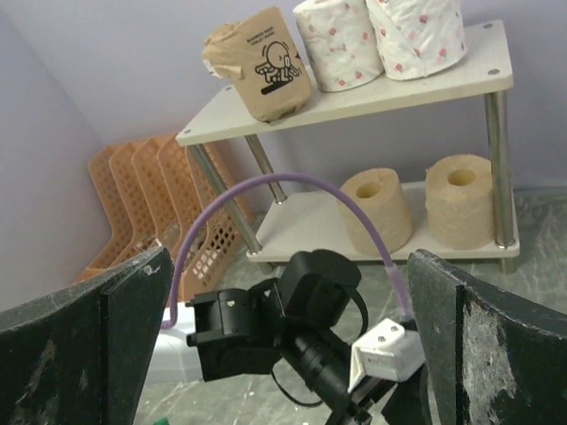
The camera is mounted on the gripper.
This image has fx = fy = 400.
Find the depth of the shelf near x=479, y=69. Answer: That's 460 mm.
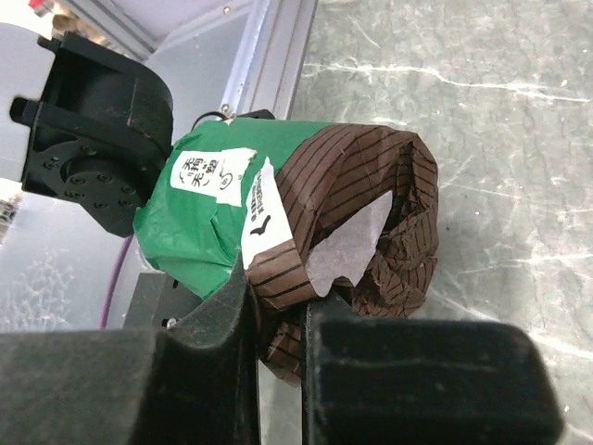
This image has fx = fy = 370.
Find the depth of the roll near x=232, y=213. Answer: That's 141 mm.
